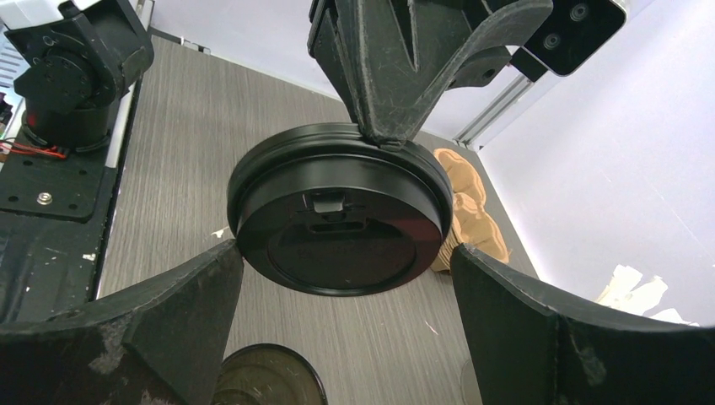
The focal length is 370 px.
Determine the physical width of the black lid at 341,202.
8.2 centimetres
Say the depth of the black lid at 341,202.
11.6 centimetres
